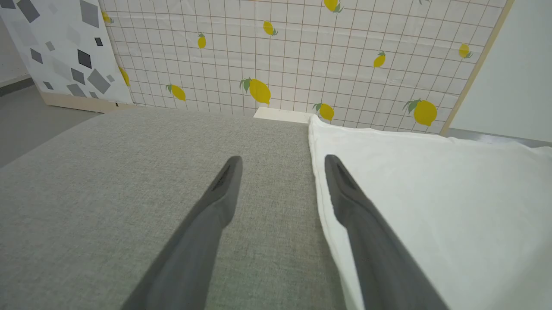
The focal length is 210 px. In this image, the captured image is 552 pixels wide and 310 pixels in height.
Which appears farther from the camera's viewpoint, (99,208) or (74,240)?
(99,208)

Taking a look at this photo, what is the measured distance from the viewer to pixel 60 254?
12.8 centimetres

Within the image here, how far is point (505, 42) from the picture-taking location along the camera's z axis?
0.724 metres

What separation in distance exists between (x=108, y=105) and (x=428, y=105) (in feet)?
4.443

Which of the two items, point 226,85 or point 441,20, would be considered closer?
point 441,20

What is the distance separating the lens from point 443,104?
0.709 metres

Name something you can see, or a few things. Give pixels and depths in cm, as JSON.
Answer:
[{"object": "lemon-print grid backdrop", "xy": [302, 51], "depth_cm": 70.6}]

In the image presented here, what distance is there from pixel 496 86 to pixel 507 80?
4.1 cm

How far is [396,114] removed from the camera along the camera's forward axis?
76.2 centimetres

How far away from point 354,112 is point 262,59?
38.6 cm

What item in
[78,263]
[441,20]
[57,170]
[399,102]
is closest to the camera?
[78,263]

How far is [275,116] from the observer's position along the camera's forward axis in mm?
789

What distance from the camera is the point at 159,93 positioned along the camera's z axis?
2.942ft

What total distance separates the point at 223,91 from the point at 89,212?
739 mm

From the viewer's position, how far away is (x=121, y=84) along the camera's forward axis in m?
0.901

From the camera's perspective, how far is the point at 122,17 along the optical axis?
73.8cm

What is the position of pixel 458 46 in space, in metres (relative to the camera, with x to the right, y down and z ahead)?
(0.549, -0.302, 0.610)

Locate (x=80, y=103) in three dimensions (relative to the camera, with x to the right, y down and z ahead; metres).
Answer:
(-0.960, -0.215, 1.015)
